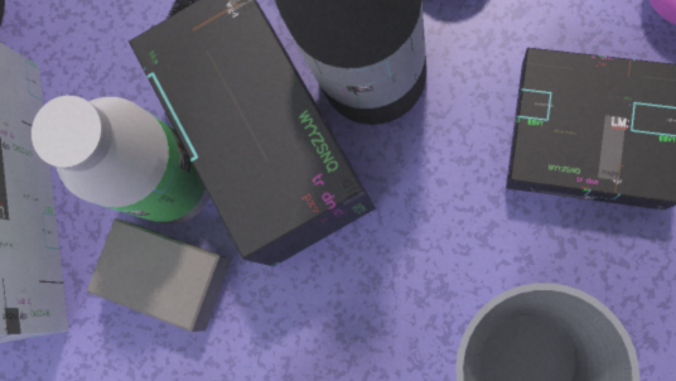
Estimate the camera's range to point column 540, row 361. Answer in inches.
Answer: 17.5 inches or so.
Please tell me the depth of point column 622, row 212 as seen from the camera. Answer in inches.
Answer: It's 17.9 inches away.
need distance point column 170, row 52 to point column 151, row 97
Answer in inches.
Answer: They're about 3.3 inches apart.
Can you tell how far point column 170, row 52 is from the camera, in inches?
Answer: 16.4 inches from the camera.
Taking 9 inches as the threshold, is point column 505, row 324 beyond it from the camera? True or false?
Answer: True.
